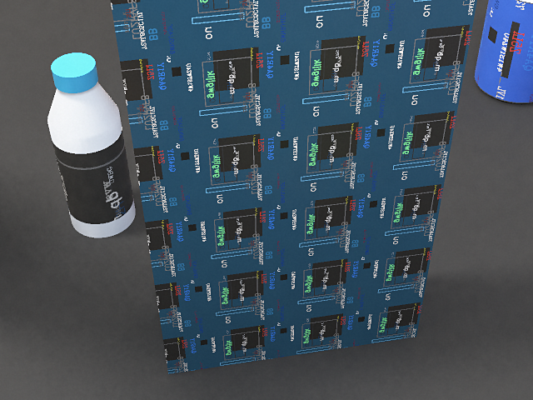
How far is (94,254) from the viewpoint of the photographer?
63.6 cm

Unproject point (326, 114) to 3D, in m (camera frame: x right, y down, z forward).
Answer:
(0.031, -0.044, 0.429)

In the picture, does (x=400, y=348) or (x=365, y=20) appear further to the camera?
(x=400, y=348)

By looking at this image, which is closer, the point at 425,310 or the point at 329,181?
the point at 329,181

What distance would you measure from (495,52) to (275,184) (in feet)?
1.22

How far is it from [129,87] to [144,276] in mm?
249

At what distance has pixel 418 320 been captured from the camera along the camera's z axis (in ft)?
1.84

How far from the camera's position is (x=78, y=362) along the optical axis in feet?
1.85

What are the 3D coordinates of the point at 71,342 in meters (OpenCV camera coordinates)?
(-0.135, 0.099, 0.575)

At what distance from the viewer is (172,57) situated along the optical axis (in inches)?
15.35

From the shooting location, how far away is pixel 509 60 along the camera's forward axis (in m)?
0.74

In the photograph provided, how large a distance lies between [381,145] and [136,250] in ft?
0.85

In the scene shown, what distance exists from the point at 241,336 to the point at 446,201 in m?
0.23

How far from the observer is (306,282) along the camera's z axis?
0.52 meters

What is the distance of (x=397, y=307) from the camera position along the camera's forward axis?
548mm

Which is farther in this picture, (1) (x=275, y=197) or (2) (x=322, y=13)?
(1) (x=275, y=197)

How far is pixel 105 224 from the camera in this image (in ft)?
2.10
